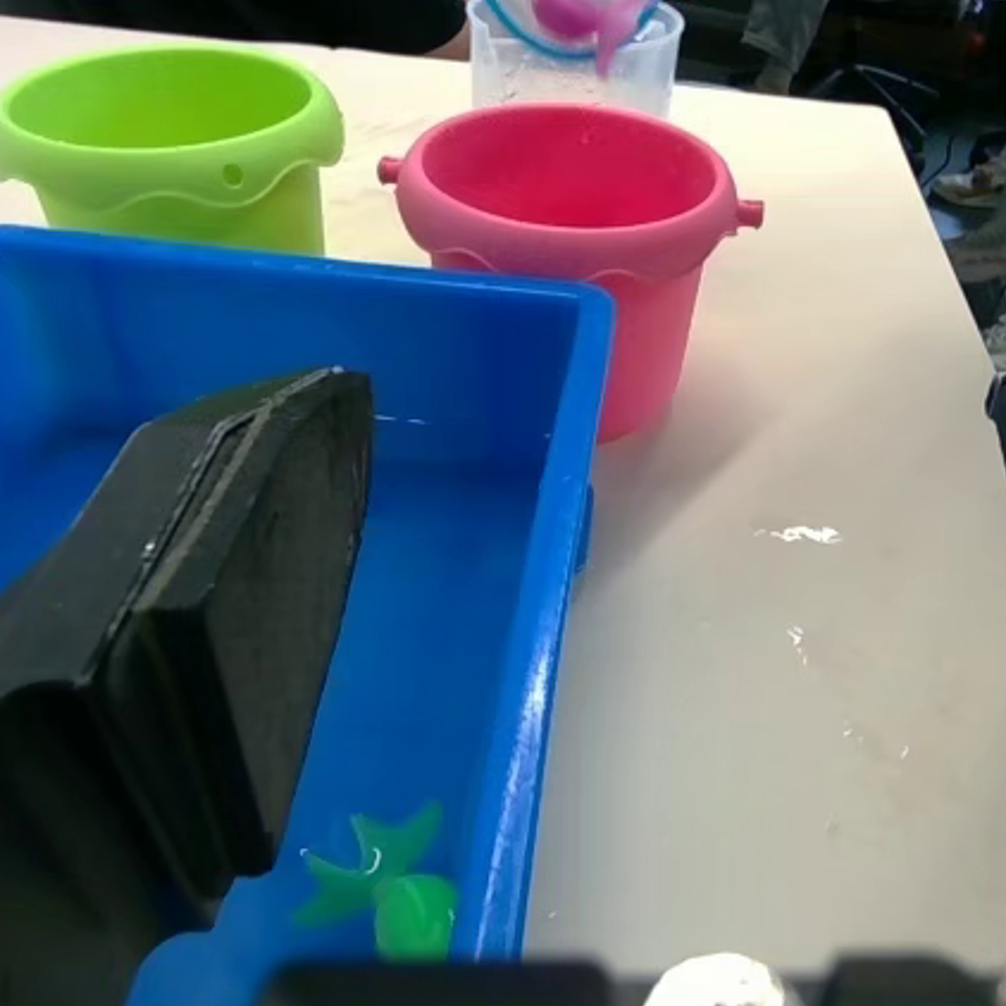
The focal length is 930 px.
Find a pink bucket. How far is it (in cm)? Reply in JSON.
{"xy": [604, 199], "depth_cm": 35.2}
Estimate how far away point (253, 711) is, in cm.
6.4
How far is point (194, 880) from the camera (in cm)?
6.4
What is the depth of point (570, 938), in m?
0.19
